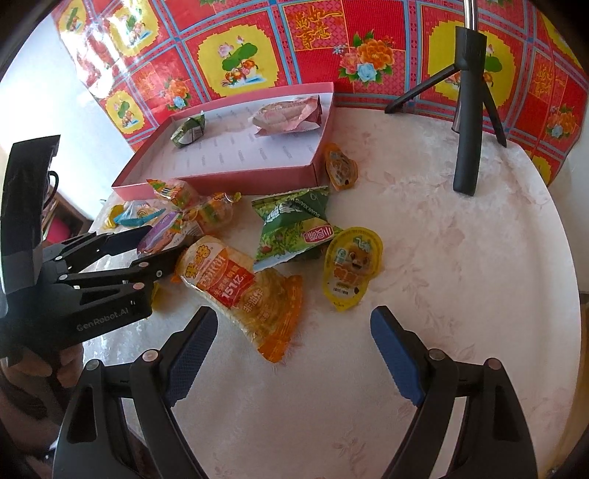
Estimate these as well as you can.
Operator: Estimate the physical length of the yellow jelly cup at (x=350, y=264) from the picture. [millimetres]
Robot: 48 millimetres
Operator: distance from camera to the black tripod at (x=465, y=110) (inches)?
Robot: 4.9 inches
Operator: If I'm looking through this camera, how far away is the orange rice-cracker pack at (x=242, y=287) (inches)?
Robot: 5.0 inches
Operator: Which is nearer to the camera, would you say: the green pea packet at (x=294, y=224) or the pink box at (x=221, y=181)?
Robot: the green pea packet
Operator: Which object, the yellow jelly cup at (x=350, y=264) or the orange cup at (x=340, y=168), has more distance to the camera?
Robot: the orange cup
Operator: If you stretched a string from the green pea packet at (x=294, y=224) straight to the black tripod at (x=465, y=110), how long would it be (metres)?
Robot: 0.175 metres
